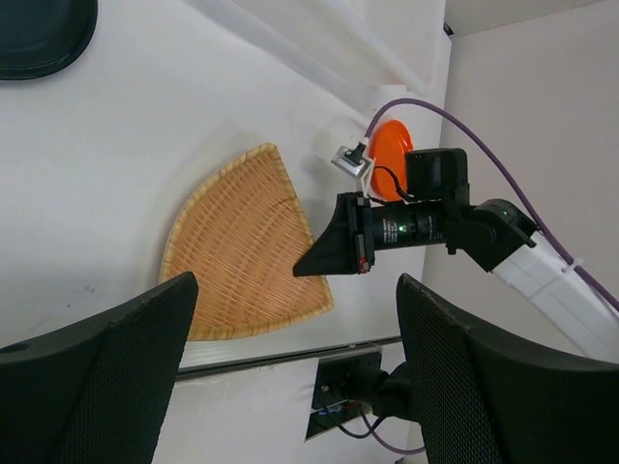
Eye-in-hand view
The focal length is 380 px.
Give me the fingertip distance to the black plate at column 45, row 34. (in cm) 28.4 centimeters.
